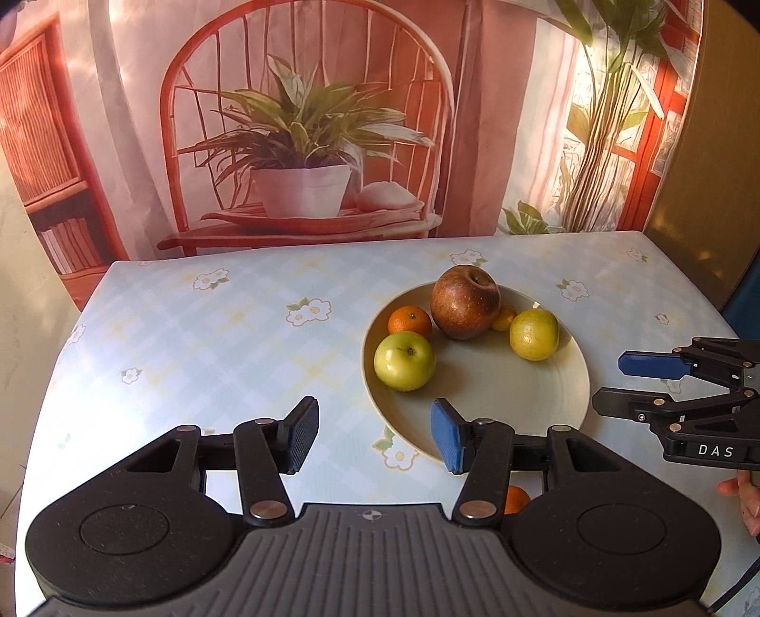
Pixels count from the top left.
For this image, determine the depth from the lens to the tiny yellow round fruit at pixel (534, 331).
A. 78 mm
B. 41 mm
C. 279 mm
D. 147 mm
C.
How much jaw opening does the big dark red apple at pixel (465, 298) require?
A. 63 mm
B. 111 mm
A.
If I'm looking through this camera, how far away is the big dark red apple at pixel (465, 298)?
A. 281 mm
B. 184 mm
A.
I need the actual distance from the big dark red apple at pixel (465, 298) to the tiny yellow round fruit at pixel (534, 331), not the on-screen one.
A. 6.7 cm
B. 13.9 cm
A.
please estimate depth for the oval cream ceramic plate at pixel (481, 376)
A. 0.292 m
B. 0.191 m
A.
